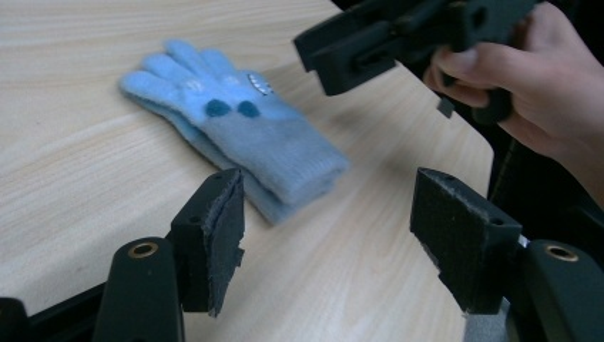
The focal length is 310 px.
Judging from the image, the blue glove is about 128 millimetres long.
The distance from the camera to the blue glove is 173 millimetres.
